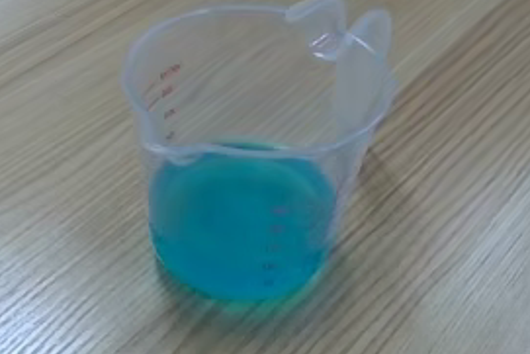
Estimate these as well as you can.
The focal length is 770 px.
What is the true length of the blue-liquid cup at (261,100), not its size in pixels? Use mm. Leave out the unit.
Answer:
113
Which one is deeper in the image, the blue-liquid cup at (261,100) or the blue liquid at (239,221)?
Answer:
blue-liquid cup
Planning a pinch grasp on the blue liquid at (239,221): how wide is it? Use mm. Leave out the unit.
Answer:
68
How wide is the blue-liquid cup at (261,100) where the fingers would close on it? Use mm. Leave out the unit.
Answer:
79
